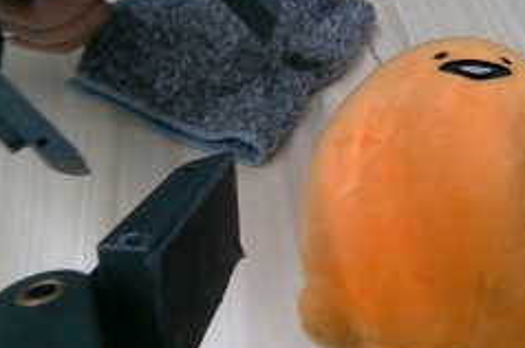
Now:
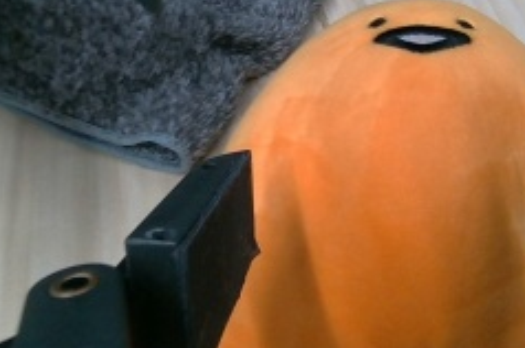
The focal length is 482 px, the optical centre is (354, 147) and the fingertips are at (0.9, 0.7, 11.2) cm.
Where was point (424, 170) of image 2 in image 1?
[481, 161]
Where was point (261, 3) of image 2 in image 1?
[322, 28]
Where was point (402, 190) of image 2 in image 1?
[467, 174]
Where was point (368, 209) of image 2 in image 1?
[443, 186]
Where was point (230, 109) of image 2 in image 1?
[297, 115]
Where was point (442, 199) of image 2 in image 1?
[494, 181]
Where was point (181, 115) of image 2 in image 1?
[260, 117]
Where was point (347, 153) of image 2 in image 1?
[426, 147]
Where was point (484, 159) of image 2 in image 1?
[521, 157]
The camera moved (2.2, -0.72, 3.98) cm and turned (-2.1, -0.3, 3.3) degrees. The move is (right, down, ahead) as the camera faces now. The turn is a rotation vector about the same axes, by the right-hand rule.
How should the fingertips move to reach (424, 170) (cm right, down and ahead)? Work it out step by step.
Same point in image 1: (481, 161)
Lens distortion: small
Corrected for the turn = (481, 161) rotated by (2.1, 0.3, -3.3) degrees = (484, 136)
Disparity in x = 484 - 424 = 60 px
Pixels from centre = 484 - 354 = 130 px
Depth = (focal length · move right - pixels from centre · move ahead) / disparity = (482 · 2.2 - 130 · 3.98) / 60 = (1060.4 - 517.4) / 60 = 543 / 60 = 9.1 cm
Right of the camera = (x - centre x) · depth / focal length = (424 - 354) · 9.1 / 482 = 1.3 cm
Down from the camera = (y - centre y) · depth / focal length = (170 - 147) · 9.1 / 482 = 0.4 cm
From the fingertips = (right, down, depth) - fingertips = (1.3, 0.4, 9.1) - (0.9, 0.7, 11.2) = (0.4, -0.3, -2.1) cm
Between the fingers? yes
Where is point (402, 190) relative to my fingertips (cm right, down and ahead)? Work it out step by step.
Same point in image 1: (467, 174)
Lens distortion: small
Corrected for the turn = (467, 174) rotated by (2.1, 0.3, -3.3) degrees = (470, 150)
Disparity in x = 470 - 402 = 68 px
Pixels from centre = 470 - 354 = 116 px
Depth = (focal length · move right - pixels from centre · move ahead) / disparity = (482 · 2.2 - 116 · 3.98) / 68 = (1060.4 - 461.68) / 68 = 598.72 / 68 = 8.8 cm
Right of the camera = (x - centre x) · depth / focal length = (402 - 354) · 8.8 / 482 = 0.9 cm
Down from the camera = (y - centre y) · depth / focal length = (190 - 147) · 8.8 / 482 = 0.8 cm
From the fingertips = (right, down, depth) - fingertips = (0.9, 0.8, 8.8) - (0.9, 0.7, 11.2) = (0.0, 0.1, -2.4) cm
Between the fingers? yes
